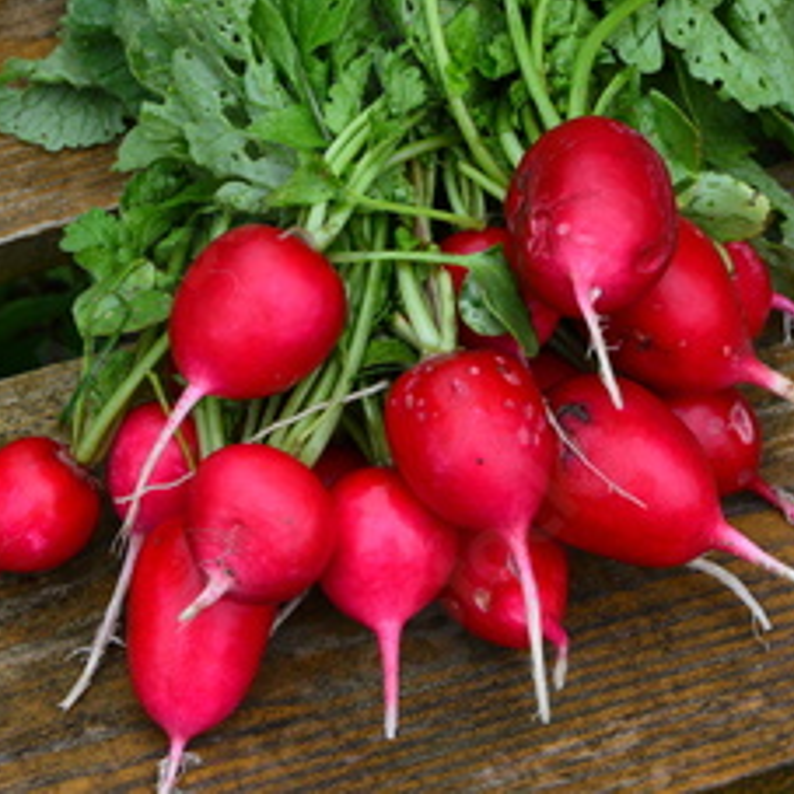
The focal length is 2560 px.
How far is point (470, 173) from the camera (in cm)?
51.0
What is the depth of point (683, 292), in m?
0.492
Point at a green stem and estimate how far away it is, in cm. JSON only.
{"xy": [435, 19], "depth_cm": 51.2}
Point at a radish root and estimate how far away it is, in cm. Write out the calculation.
Position in the image: (106, 624)
Opposite edges: (64, 711), (141, 536)
Size in the image = sqrt((141 - 64)**2 + (711 - 536)**2) = 191 px
Physical size ~ 3.7 cm
Depth = focal length * physical size / size in the image = 2560 * 3.7 / 191 = 49.6 cm
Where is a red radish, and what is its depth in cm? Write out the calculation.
Position in the image: (477, 459)
Opposite edges: (442, 355), (547, 718)
Size in the image = sqrt((547 - 442)**2 + (718 - 355)**2) = 378 px
Physical size ~ 7.0 cm
Depth = focal length * physical size / size in the image = 2560 * 7.0 / 378 = 47.4 cm
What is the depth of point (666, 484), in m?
0.481
